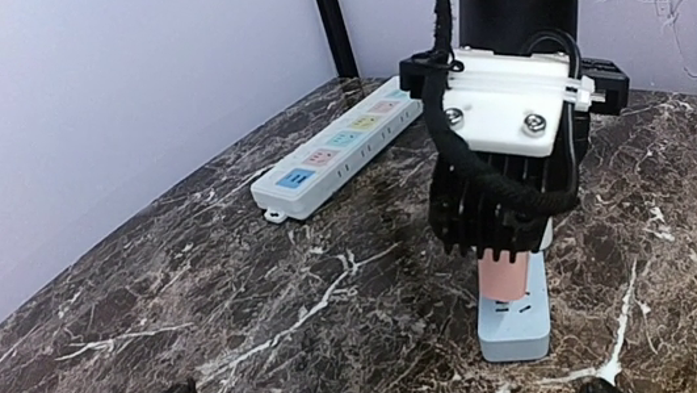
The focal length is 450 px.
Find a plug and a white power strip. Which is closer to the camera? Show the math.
Plug: pixel (503, 279), depth ≈ 22.7 cm
White power strip: pixel (340, 141), depth ≈ 51.7 cm
Comparison: 22.7 < 51.7
Answer: plug
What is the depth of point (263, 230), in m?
0.454
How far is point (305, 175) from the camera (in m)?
0.467
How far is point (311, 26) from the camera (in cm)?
82.4
